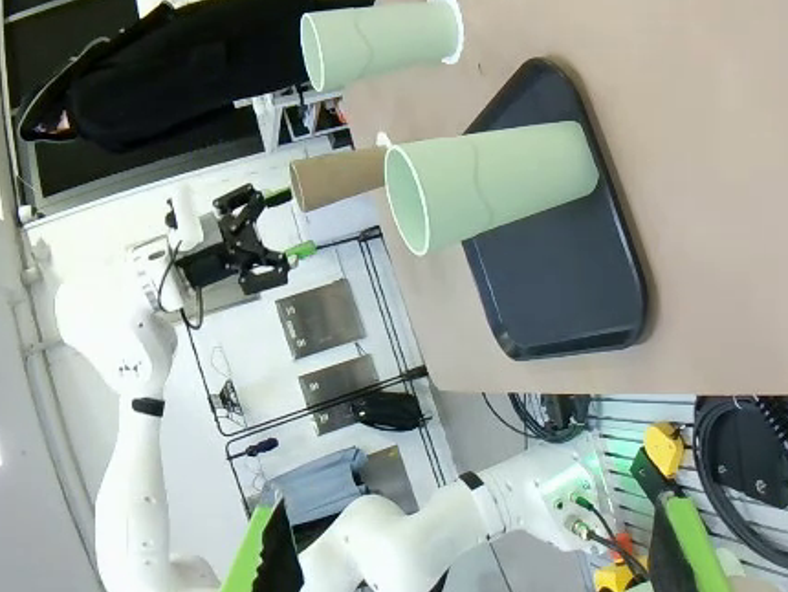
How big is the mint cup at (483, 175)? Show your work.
Real span ≈ 16.9 cm
Opposite edges: (390, 207), (586, 141)
Span in the image = sqrt((586 - 390)^2 + (207 - 141)^2) = 207 px
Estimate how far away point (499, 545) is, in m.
4.491
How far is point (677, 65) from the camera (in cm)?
40.3
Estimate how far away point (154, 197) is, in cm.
395.8
